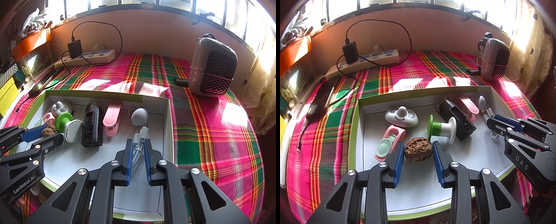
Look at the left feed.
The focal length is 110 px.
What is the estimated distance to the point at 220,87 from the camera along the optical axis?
0.174 meters

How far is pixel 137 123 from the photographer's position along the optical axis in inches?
5.56

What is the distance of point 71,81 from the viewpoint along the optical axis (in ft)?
0.767

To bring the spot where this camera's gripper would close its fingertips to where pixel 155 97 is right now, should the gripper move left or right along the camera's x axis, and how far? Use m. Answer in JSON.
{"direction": "right", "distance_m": 0.024}

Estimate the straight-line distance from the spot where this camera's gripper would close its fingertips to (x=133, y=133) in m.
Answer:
0.021

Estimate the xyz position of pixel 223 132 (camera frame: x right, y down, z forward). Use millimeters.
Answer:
(161, 32, 148)

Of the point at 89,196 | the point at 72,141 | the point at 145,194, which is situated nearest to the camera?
the point at 89,196

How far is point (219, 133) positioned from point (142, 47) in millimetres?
389

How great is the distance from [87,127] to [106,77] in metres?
0.163

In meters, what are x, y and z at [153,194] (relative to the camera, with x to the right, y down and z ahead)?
(0.018, 0.089, 0.094)

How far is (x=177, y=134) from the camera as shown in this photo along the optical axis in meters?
0.147

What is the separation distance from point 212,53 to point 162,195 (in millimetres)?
230

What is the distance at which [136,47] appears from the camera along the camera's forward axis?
1.184 ft

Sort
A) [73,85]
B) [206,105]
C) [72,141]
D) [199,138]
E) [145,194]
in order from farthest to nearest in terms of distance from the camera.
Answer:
[73,85]
[206,105]
[199,138]
[72,141]
[145,194]

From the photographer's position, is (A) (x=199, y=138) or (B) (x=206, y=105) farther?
(B) (x=206, y=105)

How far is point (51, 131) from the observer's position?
0.114 meters

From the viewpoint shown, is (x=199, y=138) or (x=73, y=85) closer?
(x=199, y=138)

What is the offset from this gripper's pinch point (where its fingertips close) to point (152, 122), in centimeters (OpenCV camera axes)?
(2.1, -2.7, 2.8)

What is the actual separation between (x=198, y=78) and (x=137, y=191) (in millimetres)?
213

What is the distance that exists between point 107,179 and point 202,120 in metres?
0.176

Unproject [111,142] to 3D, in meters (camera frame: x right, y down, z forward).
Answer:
(-0.035, 0.036, 0.135)

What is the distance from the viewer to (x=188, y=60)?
1.178ft

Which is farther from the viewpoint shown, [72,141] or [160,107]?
[160,107]

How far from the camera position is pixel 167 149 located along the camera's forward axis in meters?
0.115

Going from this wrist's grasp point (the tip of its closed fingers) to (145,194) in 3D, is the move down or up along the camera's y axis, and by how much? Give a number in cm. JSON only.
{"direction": "down", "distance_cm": 5.2}

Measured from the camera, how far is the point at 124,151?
0.096m

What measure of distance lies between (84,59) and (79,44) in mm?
89
